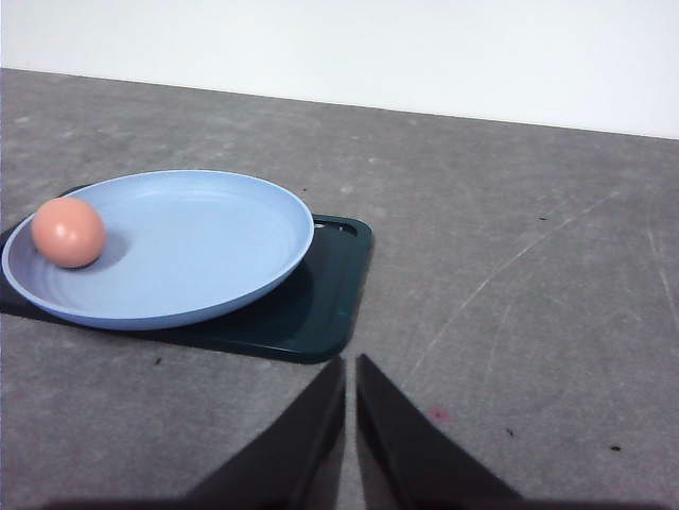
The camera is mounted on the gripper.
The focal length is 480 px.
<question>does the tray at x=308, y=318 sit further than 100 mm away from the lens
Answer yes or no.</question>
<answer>Yes</answer>
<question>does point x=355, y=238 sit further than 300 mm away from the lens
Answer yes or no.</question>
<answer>Yes</answer>
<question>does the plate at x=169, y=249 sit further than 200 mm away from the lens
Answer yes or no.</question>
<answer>Yes</answer>
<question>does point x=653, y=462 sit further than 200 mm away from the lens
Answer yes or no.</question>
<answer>Yes</answer>
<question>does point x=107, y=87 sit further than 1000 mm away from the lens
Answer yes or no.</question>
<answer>No</answer>
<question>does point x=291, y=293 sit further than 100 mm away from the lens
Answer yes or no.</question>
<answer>Yes</answer>
